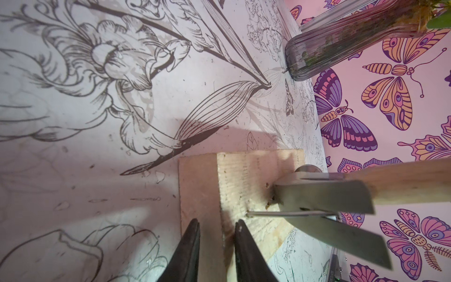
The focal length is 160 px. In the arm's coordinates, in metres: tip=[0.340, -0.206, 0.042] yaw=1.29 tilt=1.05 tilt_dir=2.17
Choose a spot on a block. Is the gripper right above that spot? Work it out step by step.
Block: at (243, 171)
Spot straight below the gripper: (218, 227)
Offset right in the image ≈ 0.020 m
Offset up in the image ≈ 0.032 m
Image right, in the arm's axes = (cos(yaw), sin(yaw)) = (cos(1.29), sin(1.29)) = (0.277, 0.961)
Image up, in the arm's axes = (-sin(yaw), cos(yaw)) = (-0.961, 0.277)
Move = offset right · image right + offset up · image up = 0.020 · (0.277, 0.961) + 0.032 · (-0.961, 0.277) = (-0.025, 0.028) m
Goal = tip + move = (0.340, -0.206) + (-0.025, 0.028) = (0.315, -0.178) m
Length of the move = √((-0.025)² + 0.028²) = 0.038 m
Lined up (within 0.02 m)? 0.038 ≥ 0.02, so no
